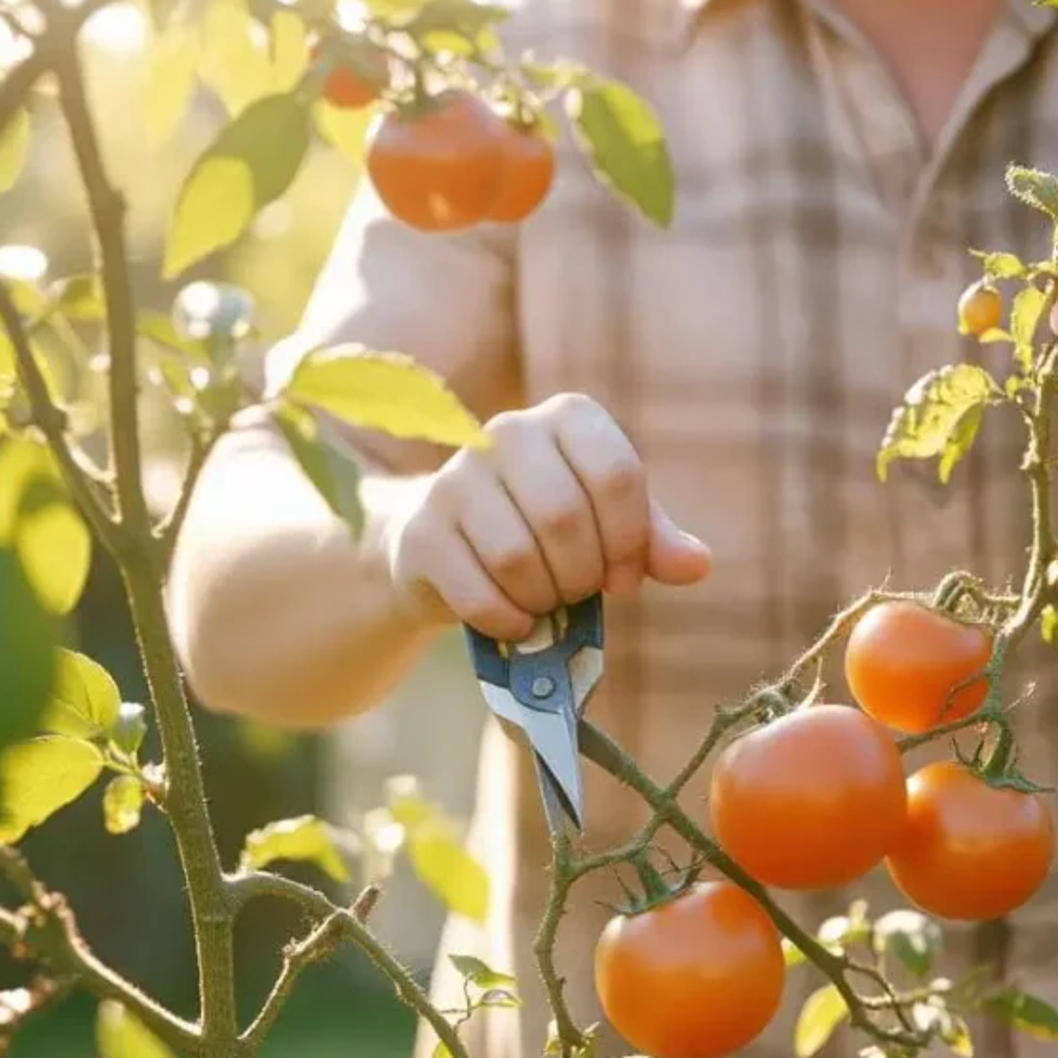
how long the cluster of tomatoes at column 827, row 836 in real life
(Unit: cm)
18.8 cm
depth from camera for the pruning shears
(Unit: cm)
117.2 cm
